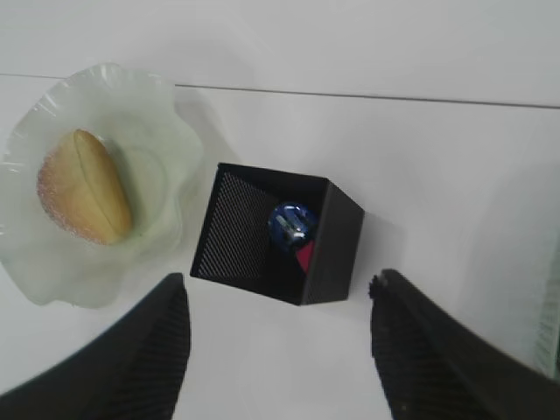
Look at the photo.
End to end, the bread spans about 10.0 centimeters.
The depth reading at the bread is 37.2 centimeters.
